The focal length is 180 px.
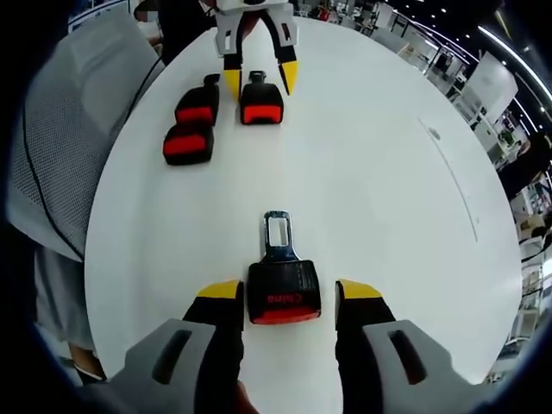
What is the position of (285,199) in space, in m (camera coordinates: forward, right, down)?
(0.173, 0.003, -0.006)

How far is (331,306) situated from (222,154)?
18.5 centimetres

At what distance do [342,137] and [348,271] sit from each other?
174 millimetres

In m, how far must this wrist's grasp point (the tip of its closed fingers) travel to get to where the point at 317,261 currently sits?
0.040

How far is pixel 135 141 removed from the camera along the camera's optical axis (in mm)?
180

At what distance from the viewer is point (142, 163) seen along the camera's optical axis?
0.550 feet

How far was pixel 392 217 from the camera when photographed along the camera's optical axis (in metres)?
0.184

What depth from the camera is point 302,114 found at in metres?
0.239

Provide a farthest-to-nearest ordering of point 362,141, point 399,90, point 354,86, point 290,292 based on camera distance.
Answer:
point 399,90
point 354,86
point 362,141
point 290,292

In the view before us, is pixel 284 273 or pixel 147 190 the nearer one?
pixel 284 273

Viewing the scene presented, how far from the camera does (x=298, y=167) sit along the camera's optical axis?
19.3cm

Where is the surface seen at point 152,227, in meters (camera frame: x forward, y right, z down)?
(0.140, -0.123, 0.020)

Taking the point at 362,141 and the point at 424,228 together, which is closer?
the point at 424,228

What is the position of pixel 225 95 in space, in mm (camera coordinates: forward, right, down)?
(238, -89, -174)

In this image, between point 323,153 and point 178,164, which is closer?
point 178,164

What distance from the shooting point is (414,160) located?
0.800ft

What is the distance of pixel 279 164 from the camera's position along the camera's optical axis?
19.1 cm

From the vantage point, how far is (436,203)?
0.696 feet

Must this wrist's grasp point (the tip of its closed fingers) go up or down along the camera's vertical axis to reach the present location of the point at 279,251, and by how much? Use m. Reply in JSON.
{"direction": "up", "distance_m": 0.026}

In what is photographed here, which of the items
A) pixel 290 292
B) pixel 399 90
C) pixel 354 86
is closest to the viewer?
pixel 290 292

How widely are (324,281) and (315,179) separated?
10.3cm

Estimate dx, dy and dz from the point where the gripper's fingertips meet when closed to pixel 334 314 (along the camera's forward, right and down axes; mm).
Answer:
(7, 40, 31)

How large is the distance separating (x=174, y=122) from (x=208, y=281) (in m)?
0.212

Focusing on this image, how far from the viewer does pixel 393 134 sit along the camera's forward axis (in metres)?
0.265

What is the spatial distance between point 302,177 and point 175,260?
0.147m

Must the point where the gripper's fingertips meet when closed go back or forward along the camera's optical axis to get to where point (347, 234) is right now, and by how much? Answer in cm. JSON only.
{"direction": "forward", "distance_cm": 4.2}

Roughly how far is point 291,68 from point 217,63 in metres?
0.225
